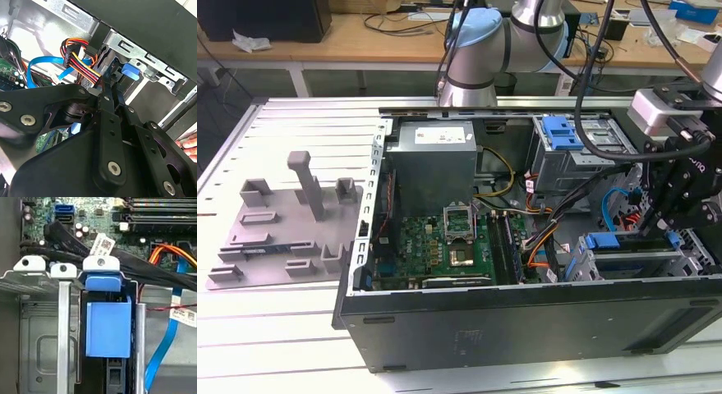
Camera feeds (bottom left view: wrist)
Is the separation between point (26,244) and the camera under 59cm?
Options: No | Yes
Yes
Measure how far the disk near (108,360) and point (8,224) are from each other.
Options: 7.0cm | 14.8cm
14.8cm
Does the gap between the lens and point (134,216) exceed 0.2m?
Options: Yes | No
Yes
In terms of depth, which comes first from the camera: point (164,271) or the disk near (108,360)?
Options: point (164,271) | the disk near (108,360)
the disk near (108,360)
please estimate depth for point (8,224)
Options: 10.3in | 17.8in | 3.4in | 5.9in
10.3in
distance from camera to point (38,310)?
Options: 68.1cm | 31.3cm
31.3cm
